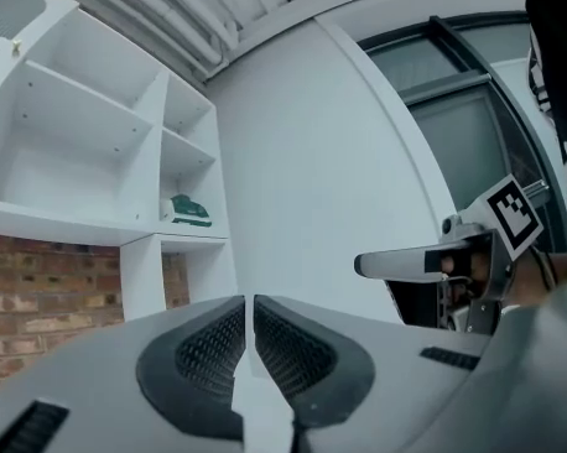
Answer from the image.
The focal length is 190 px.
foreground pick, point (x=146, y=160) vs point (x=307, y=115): point (x=146, y=160)
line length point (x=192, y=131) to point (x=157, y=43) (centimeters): 86.2
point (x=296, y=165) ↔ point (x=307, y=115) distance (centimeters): 28.9
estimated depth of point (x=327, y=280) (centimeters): 81.3
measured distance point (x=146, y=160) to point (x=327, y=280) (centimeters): 80.6
